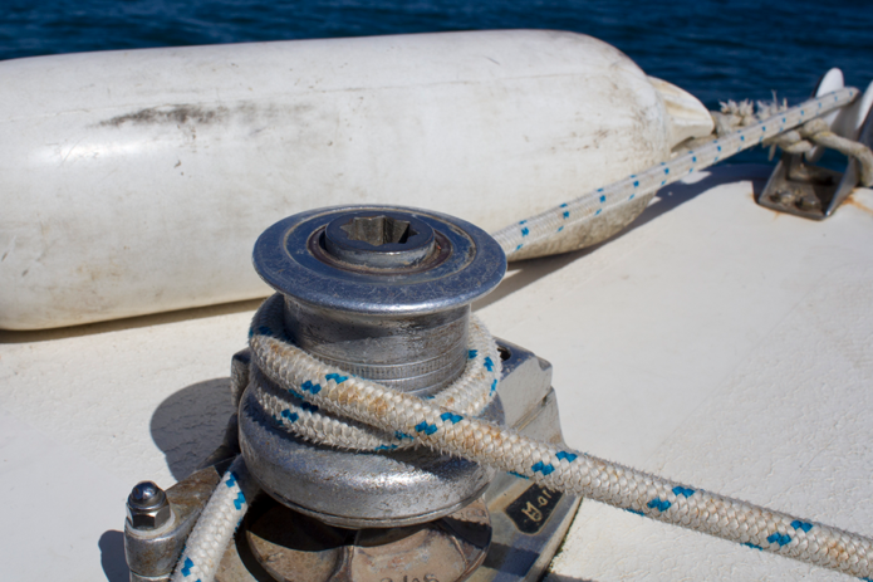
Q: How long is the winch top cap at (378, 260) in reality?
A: Probably 4 in.
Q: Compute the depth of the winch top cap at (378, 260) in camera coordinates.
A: The depth is 15 in.
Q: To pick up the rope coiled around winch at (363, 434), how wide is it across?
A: 4 in or so.
